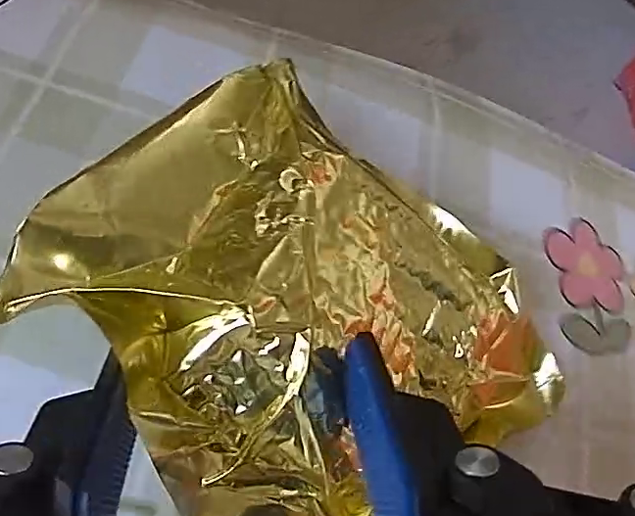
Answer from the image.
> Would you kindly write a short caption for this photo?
Gripper jaws at a crumpled gold foil wrapper
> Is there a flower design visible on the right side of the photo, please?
Yes, there is.
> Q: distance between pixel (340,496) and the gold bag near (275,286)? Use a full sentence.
The 3D distance between pixel (340,496) and the gold bag near (275,286) comes to 4.6 centimetres.
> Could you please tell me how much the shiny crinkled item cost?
I'm sorry, but the photo can't tell me its price.
